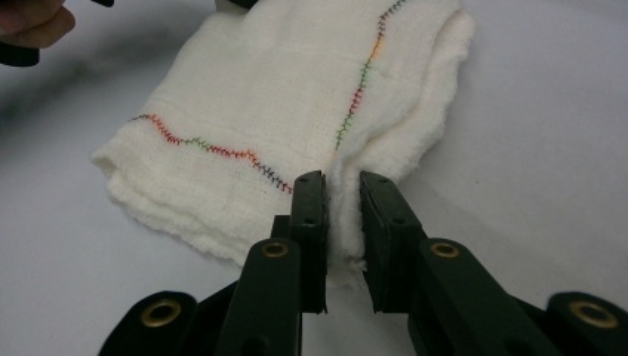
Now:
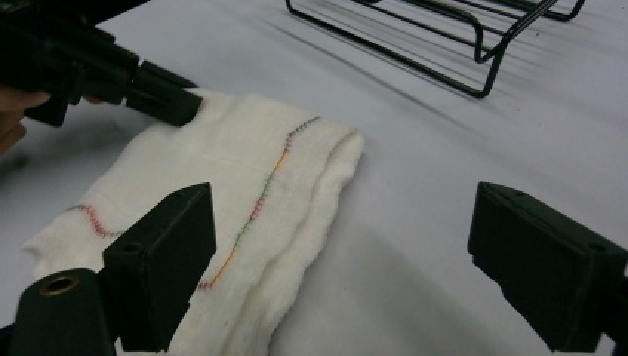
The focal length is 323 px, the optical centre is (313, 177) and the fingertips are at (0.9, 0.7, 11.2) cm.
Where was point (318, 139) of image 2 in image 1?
[419, 20]
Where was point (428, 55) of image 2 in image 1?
out of view
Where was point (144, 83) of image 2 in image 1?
out of view
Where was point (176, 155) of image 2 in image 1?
[245, 51]
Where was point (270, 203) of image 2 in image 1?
[371, 93]
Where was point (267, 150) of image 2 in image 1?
[357, 36]
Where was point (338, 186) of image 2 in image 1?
[454, 66]
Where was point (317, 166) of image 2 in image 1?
[423, 50]
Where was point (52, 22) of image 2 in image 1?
out of view
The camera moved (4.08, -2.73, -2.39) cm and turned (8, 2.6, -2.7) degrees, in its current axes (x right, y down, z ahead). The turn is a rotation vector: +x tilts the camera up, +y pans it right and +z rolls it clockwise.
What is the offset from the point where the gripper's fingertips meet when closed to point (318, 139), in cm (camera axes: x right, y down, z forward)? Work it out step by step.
In image 1: (419, 20)
Lens distortion: small
Corrected for the turn = (419, 20) rotated by (-8, -2.6, 2.7) degrees = (404, 79)
Parallax in x = 404 - 318 = 86 px
Pixels from centre = 404 - 313 = 91 px
Depth = (focal length · move right - pixels from centre · move ahead) / parallax = (323 · 4.08 - 91 · (-2.39)) / 86 = (1317.84 - (-217.49)) / 86 = 1535.33 / 86 = 17.9 cm
Right of the camera = (x - centre x) · depth / focal length = (318 - 313) · 17.9 / 323 = 0.3 cm
Down from the camera = (y - centre y) · depth / focal length = (139 - 177) · 17.9 / 323 = -2.1 cm
From the fingertips = (right, down, depth) - fingertips = (0.3, -2.1, 17.9) - (0.9, 0.7, 11.2) = (-0.6, -2.8, 6.7) cm
Between the fingers? no
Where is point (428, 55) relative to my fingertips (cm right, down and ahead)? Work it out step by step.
In image 1: out of view, so can't triangulate
Depth by eye ≈ 23.3 cm
Right of the camera = (x - centre x) · depth / focal length = (428 - 313) · 23.3 / 323 = 8.3 cm
Down from the camera = (y - centre y) · depth / focal length = (55 - 177) · 23.3 / 323 = -8.8 cm
From the fingertips = (right, down, depth) - fingertips = (8.3, -8.8, 23.3) - (0.9, 0.7, 11.2) = (7.4, -9.5, 12.1) cm
Between the fingers? no
